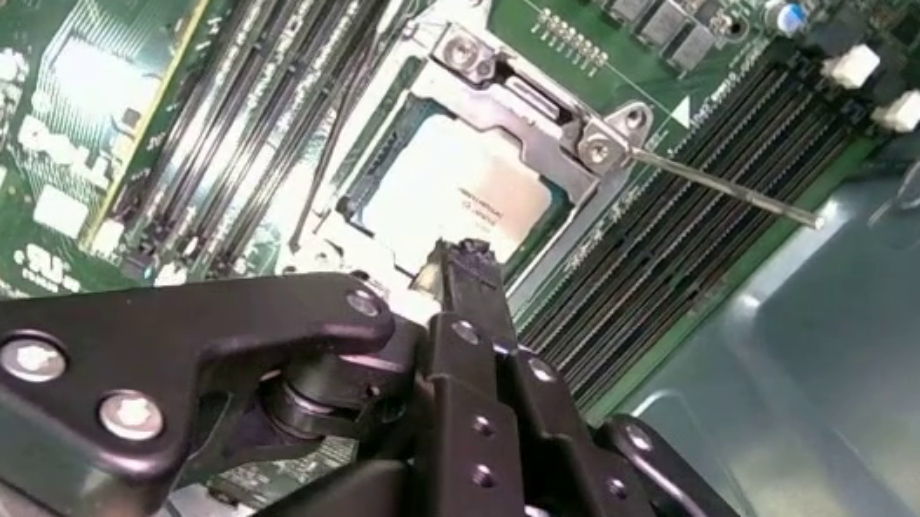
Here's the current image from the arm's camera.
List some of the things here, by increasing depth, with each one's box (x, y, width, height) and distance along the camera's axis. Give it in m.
white plastic connector: [822, 44, 60, 47]; 0.165 m
black memory slot: [524, 49, 340, 358]; 0.188 m

